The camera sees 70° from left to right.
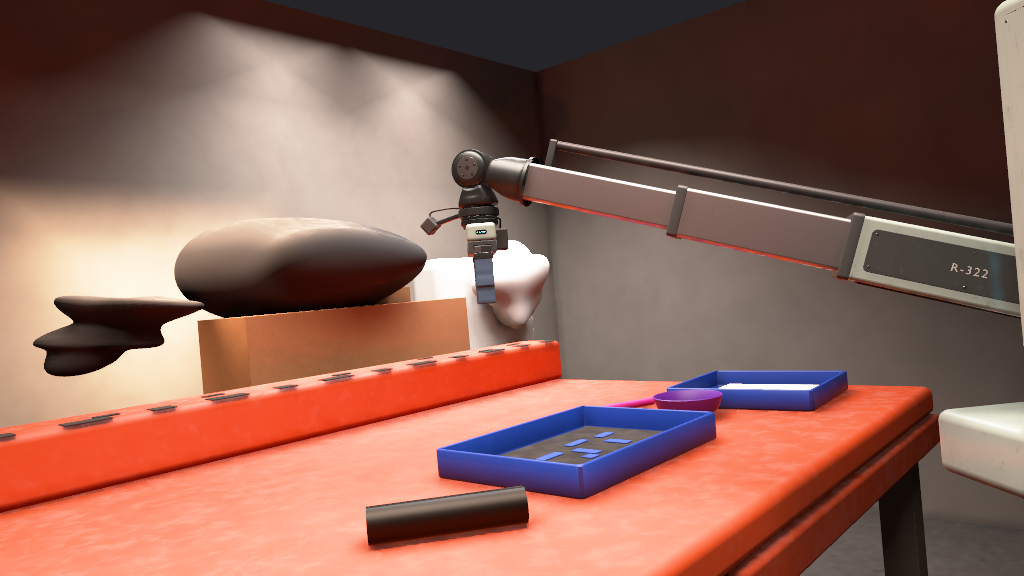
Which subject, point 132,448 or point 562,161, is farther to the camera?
point 562,161

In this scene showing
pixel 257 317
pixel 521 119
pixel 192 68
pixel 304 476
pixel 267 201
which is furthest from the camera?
pixel 521 119

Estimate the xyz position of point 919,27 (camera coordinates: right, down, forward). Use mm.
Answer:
(1651, -1055, 2969)

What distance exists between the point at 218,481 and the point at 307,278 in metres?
0.851

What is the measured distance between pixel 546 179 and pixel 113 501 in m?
1.003

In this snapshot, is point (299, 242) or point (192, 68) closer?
point (299, 242)

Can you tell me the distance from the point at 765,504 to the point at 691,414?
0.436 meters

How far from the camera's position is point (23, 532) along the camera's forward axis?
121.1cm

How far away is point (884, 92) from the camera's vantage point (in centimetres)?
306.7

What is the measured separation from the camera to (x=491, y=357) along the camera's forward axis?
2344 mm

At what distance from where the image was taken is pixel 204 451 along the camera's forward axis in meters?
1.630

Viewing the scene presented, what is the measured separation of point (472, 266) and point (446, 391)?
3.474 feet

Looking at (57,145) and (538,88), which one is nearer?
(57,145)

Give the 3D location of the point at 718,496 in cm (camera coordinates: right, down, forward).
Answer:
(30.5, 30.8, 108.3)

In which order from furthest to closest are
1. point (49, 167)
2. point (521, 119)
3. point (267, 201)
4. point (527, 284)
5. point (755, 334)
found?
point (521, 119)
point (755, 334)
point (527, 284)
point (267, 201)
point (49, 167)

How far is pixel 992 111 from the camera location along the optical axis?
2.821 metres

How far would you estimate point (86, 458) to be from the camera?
1452 mm

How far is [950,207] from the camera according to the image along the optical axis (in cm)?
293.1

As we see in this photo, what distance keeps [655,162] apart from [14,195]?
2.101 meters

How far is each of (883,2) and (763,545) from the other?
2.791 meters

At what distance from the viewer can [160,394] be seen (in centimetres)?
256.8

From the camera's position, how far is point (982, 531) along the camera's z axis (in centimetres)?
284.8

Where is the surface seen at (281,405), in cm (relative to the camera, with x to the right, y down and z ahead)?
(-56.0, 28.5, 177.9)
